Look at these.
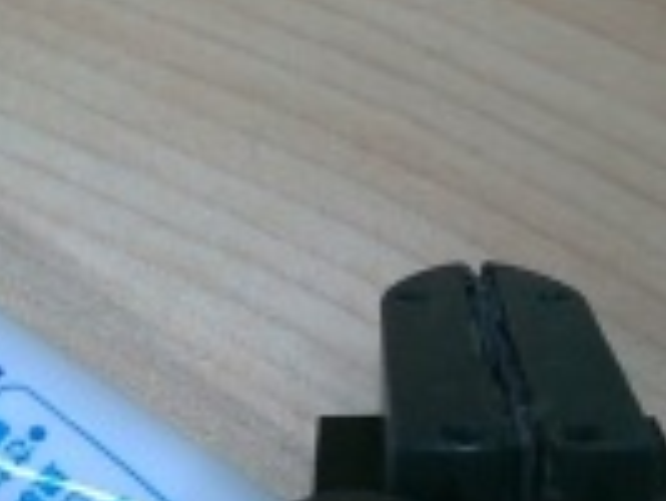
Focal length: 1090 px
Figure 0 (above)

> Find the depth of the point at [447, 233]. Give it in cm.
13.2
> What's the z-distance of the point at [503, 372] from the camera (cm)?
8.5
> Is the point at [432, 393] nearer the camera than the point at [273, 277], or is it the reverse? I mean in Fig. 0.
point at [432, 393]
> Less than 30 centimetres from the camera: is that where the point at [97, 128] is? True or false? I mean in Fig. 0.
True.
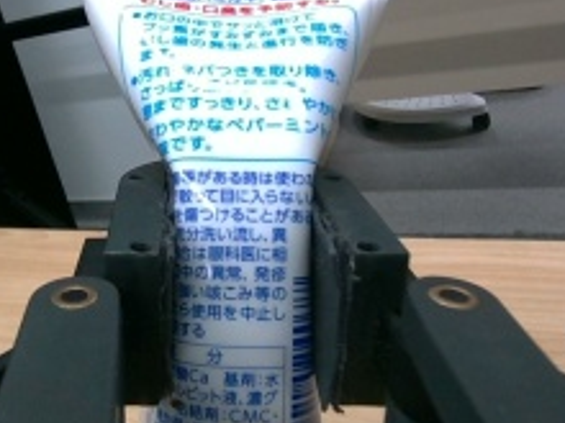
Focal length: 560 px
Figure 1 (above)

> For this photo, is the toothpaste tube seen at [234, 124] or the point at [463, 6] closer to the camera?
toothpaste tube seen at [234, 124]
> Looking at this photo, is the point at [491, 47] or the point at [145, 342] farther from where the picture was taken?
point at [491, 47]
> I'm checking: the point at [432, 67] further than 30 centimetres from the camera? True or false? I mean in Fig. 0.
False.
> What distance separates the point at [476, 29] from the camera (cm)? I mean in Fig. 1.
120.5
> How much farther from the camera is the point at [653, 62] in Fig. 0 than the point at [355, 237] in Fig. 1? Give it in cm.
6.1
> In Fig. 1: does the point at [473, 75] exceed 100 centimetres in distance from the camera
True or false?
True.
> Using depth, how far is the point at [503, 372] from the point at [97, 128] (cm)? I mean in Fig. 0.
7.7
